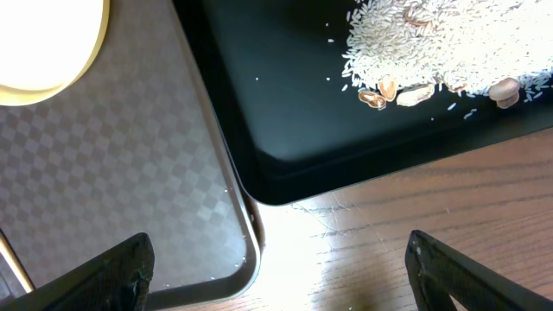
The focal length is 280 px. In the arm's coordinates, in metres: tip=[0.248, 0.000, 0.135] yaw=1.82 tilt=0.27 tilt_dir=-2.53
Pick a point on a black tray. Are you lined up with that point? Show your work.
Black tray: at (314, 142)
Where the gripper would land: (292, 166)
Offset right in the image ≈ 0.018 m
Offset up in the image ≈ 0.020 m
Image right, in the arm's axes = (cos(yaw), sin(yaw)) = (cos(1.82), sin(1.82)) = (-0.247, 0.969)
Image up, in the arm's axes = (-sin(yaw), cos(yaw)) = (-0.969, -0.247)
Move = offset right × image right + offset up × image up = 0.018 × (-0.247, 0.969) + 0.020 × (-0.969, -0.247) = (-0.024, 0.013) m
Goal = tip + move = (0.248, 0.000) + (-0.024, 0.013) = (0.224, 0.013) m
Distance to move = √((-0.024)² + 0.013²) = 0.027 m
Lined up (within 0.02 m)? 0.027 ≥ 0.02, so no
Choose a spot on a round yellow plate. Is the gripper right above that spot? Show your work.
Round yellow plate: at (53, 29)
Where the gripper would land: (292, 166)
Offset right in the image ≈ -0.202 m
Offset up in the image ≈ 0.114 m
Image right, in the arm's axes = (cos(yaw), sin(yaw)) = (cos(1.82), sin(1.82)) = (-0.247, 0.969)
Image up, in the arm's axes = (-sin(yaw), cos(yaw)) = (-0.969, -0.247)
Move = offset right × image right + offset up × image up = -0.202 × (-0.247, 0.969) + 0.114 × (-0.969, -0.247) = (-0.061, -0.224) m
Goal = tip + move = (0.248, 0.000) + (-0.061, -0.224) = (0.187, -0.224) m
Distance to move = √((-0.061)² + (-0.224)²) = 0.232 m
Lined up (within 0.02 m)? 0.232 ≥ 0.02, so no
